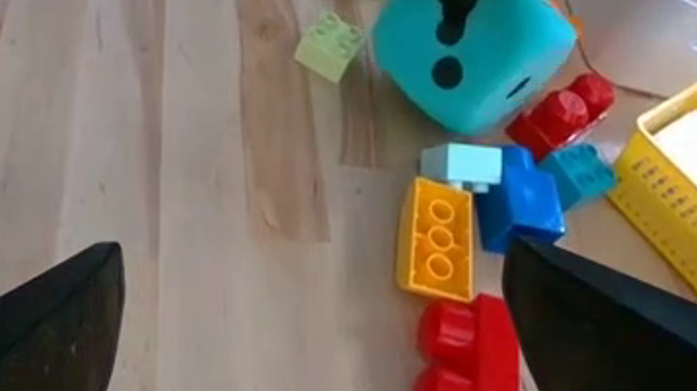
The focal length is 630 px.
Distance of the orange brick at 440,242 relative to the spot at 489,316? No need to be exact. Tell me briefly. 5 cm or so.
Where along the depth axis is the orange brick at 440,242, counting from the camera? No need to be exact. Answer in a sentence. I'd say 33 cm.
Is the gap between the camera and the red double brick at 468,370 smaller than 20 cm? Write 1 for yes and 0 for no. 0
Check whether the distance from the camera to the spot at 263,148 is below 80 cm. Write 1 for yes and 0 for no. 1
Distance of the spot at 263,90 from the lens? No need to be exact. Tell me briefly. Around 37 cm.
Check which of the spot at 651,34 and the spot at 252,347 is farther from the camera. Tell me briefly. The spot at 651,34.
Next, the distance between the spot at 351,259 and the red double brick at 468,370. No need to be exact. Tell me briefly. 8 cm or so.
Distance of the spot at 185,265 from camera < 40 cm? Write 1 for yes and 0 for no. 1
